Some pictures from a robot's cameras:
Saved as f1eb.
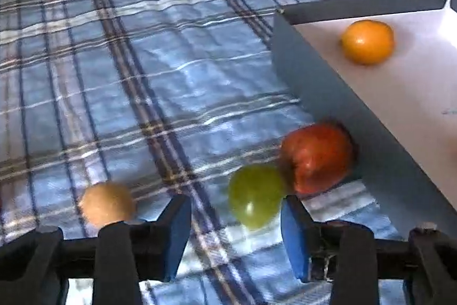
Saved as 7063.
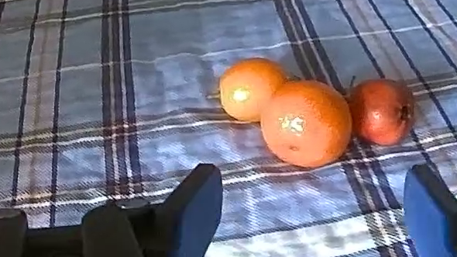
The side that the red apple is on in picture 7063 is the right.
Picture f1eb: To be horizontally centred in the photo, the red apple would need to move left.
